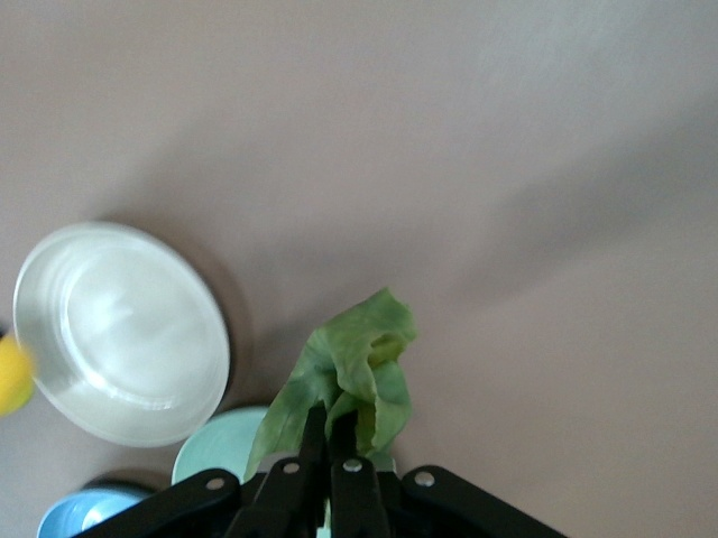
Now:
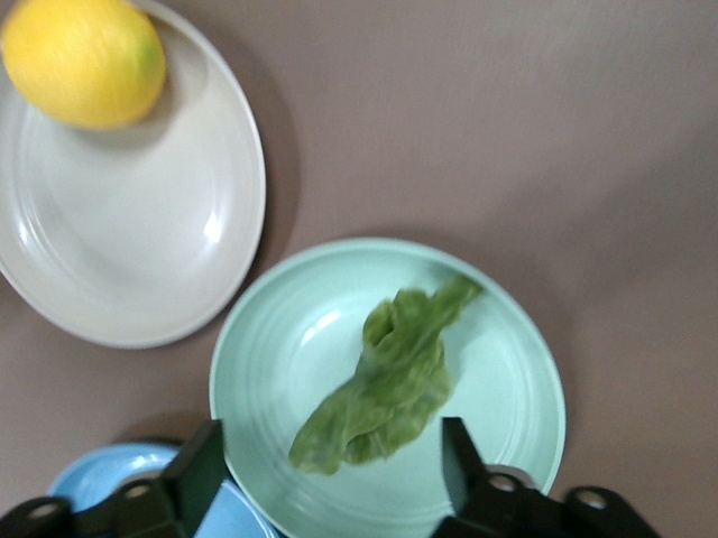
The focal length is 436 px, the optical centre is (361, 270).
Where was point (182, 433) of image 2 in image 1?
[149, 478]
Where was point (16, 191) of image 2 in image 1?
[43, 310]
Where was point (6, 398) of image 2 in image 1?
[16, 431]
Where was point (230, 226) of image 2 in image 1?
[200, 367]
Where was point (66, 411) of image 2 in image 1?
[63, 448]
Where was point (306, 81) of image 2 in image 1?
[265, 280]
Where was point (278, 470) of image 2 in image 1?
hidden
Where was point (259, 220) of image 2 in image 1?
[220, 371]
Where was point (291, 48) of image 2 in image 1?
[257, 257]
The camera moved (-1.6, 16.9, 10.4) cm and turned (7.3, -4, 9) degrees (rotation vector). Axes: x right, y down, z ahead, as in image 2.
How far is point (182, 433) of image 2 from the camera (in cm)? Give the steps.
In image 1: (149, 478)
Lens distortion: small
Without the rotation = (149, 478) rotated by (-7.3, 4, -9) degrees = (212, 574)
Parallax in y = 574 − 433 = 141 px
Pixels from centre = 574 − 270 = 304 px
Depth = (focal length × move down − pixels from centre × move ahead) / parallax = (436 × 16.9 − 304 × 10.4) / 141 = (7368.4 − 3161.6) / 141 = 4206.8 / 141 = 29.8 cm
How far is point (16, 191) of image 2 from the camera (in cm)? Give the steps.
In image 1: (43, 310)
Lens distortion: small
Without the rotation = (43, 310) rotated by (-7.3, 4, -9) degrees = (94, 410)
Parallax in y = 410 − 191 = 219 px
Pixels from centre = 410 − 270 = 140 px
Depth = (focal length × move down − pixels from centre × move ahead) / parallax = (436 × 16.9 − 140 × 10.4) / 219 = (7368.4 − 1456) / 219 = 5912.4 / 219 = 27.0 cm
